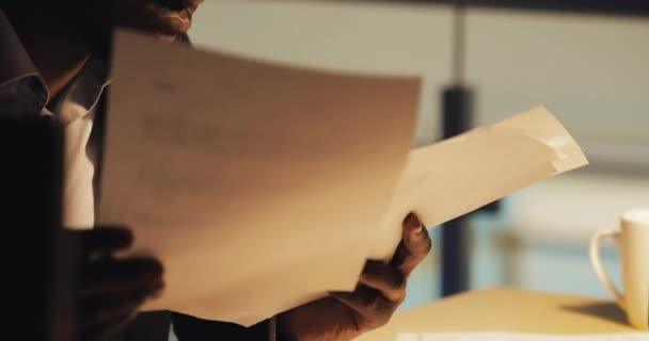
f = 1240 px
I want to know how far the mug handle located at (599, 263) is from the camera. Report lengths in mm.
999 millimeters

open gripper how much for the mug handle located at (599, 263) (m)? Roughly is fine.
0.03 meters

